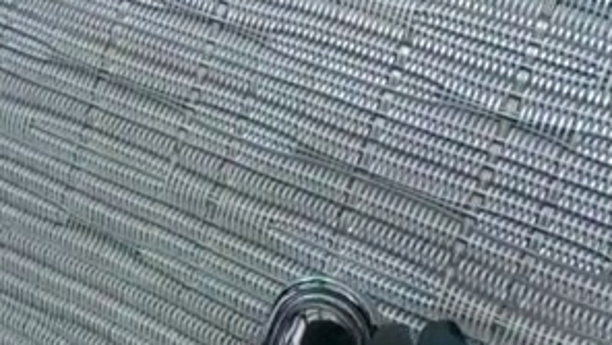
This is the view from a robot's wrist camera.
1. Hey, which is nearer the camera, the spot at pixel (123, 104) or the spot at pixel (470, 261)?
the spot at pixel (470, 261)
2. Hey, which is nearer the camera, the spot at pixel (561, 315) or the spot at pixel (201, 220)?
the spot at pixel (561, 315)
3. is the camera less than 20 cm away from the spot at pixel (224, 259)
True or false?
true
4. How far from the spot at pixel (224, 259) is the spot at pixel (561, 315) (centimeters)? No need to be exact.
6 cm
